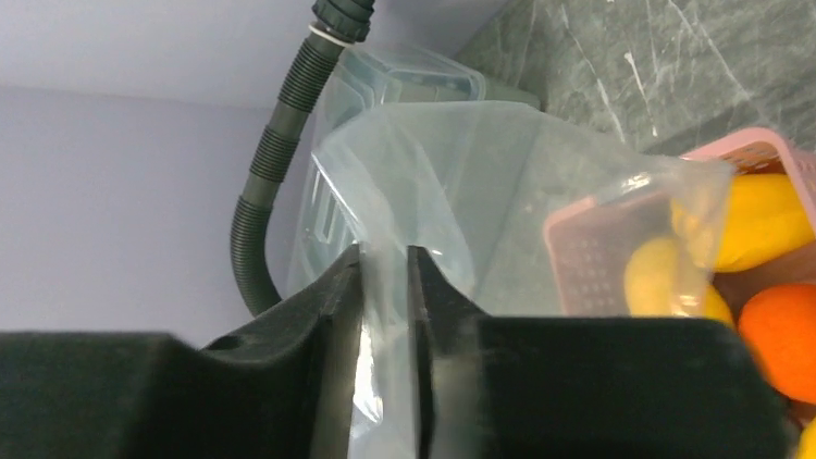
### Where does the fruit at (795, 325) sit laterally compared with the fingertips, in cm?
25.2 to the right

### How far ahead of your fingertips is the fruit at (795, 325), counting only the way the gripper faces, in cm? Number only.
4.7

